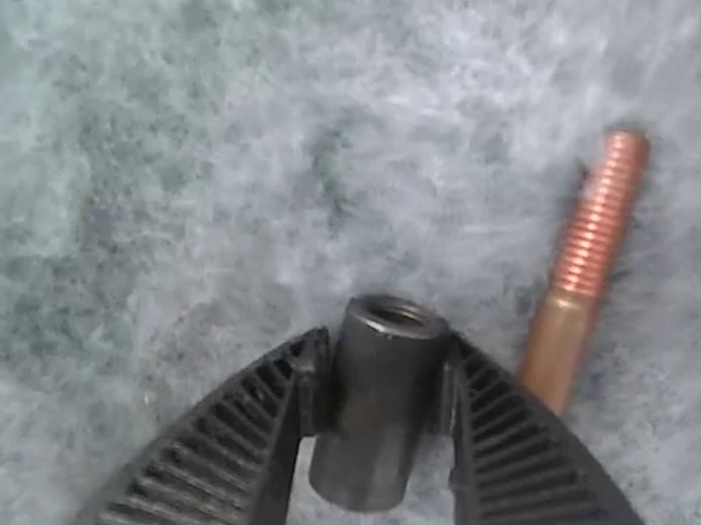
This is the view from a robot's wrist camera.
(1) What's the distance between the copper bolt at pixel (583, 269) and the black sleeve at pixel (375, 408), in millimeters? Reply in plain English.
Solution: approx 43 millimeters
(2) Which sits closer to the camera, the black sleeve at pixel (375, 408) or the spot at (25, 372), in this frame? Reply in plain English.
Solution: The black sleeve at pixel (375, 408) is closest.
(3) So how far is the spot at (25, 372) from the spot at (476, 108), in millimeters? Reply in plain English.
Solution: Best guess: 100 millimeters.
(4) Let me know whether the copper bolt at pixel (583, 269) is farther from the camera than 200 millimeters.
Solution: no
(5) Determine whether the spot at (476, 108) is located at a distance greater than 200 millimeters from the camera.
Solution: no
